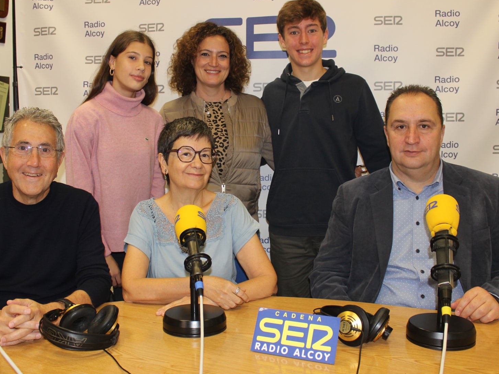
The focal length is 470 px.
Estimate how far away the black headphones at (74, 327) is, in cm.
156.1
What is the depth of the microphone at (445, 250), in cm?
141.1
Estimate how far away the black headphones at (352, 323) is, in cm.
152.7
